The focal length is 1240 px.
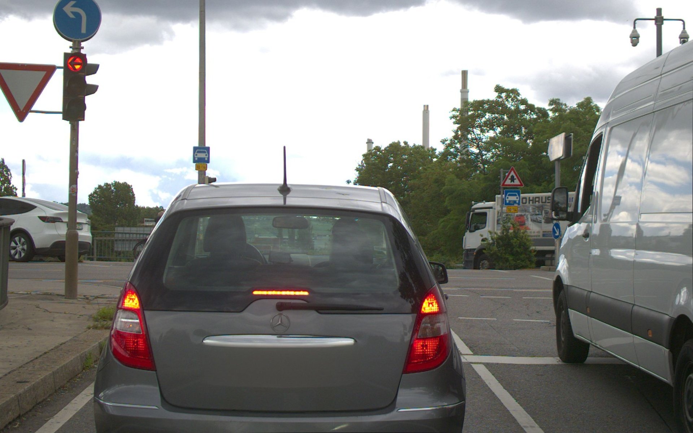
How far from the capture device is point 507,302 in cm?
1907

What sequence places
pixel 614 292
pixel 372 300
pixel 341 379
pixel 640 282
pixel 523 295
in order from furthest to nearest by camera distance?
pixel 523 295, pixel 614 292, pixel 640 282, pixel 372 300, pixel 341 379

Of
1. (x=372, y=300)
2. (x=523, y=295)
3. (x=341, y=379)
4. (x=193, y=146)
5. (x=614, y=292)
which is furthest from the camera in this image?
(x=193, y=146)

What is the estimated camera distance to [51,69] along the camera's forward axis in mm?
15540

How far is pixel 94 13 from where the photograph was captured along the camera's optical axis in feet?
51.6

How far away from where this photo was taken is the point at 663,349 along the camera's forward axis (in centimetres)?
812

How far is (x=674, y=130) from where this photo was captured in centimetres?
823

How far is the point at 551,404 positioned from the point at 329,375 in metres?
4.22

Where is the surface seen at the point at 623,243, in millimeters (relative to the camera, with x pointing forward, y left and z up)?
(9304, -2098, -234)

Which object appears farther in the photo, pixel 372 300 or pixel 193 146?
pixel 193 146

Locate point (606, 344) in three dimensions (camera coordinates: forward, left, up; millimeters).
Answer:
(10028, -2126, -1063)

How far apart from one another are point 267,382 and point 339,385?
32cm

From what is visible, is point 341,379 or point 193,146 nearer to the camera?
point 341,379

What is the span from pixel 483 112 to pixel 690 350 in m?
67.2

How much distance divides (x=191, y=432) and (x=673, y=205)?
3.92 m

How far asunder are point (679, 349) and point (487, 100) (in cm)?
6932

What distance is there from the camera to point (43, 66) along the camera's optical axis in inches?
614

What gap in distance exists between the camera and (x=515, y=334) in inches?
565

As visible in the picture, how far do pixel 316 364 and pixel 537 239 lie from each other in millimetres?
40354

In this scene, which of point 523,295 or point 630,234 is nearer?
point 630,234

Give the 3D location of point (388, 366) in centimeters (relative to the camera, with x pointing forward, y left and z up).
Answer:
(549, -20, -68)

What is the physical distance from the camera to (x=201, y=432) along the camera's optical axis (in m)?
5.40

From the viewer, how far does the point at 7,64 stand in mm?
15421
